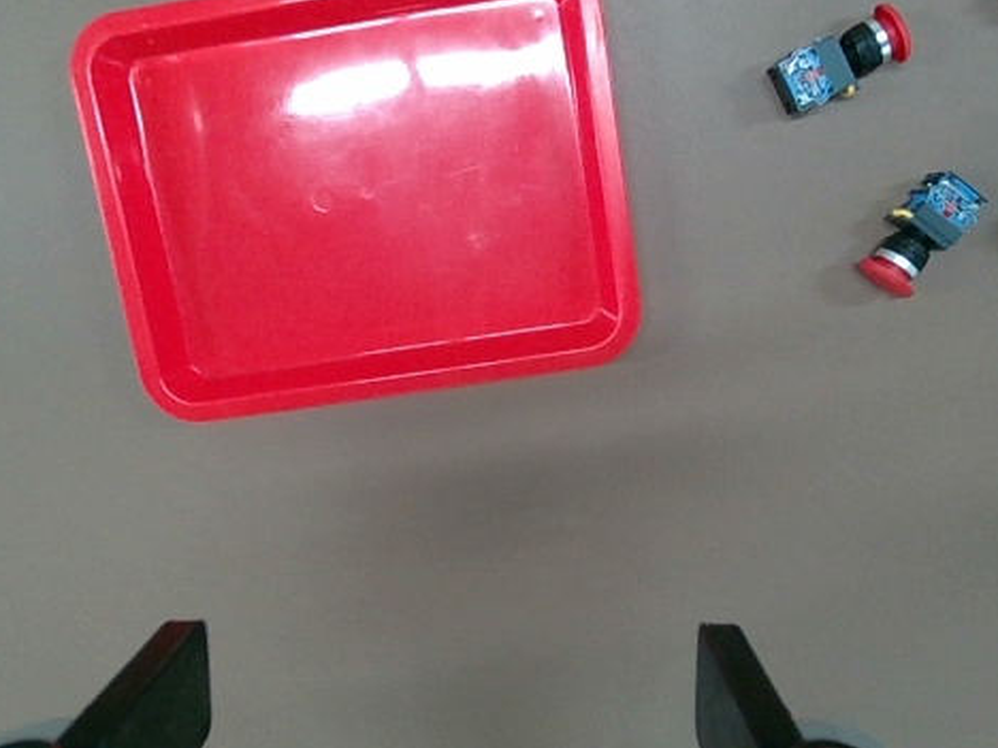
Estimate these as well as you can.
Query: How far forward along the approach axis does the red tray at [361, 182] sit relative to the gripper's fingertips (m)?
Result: 0.391 metres
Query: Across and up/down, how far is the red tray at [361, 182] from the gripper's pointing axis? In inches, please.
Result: left by 3.4 inches, then up by 4.9 inches
